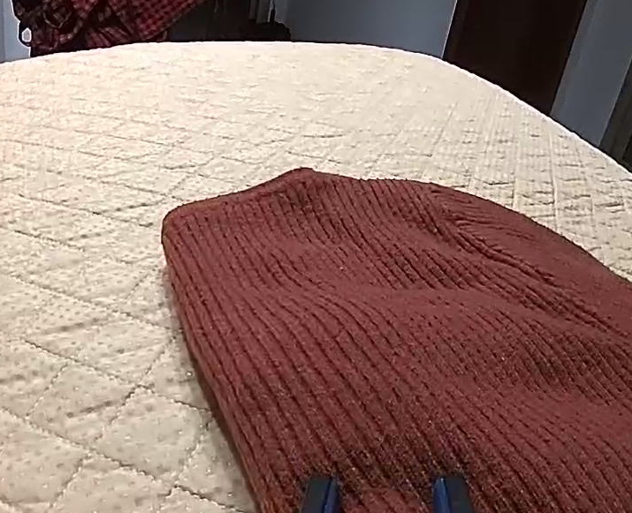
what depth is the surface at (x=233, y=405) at 14.4 cm
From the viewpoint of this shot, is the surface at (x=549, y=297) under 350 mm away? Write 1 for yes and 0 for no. 1
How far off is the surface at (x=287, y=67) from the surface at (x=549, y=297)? 37.1 cm
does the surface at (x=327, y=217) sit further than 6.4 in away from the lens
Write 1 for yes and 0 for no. 1
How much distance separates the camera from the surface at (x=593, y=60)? 248.1 cm
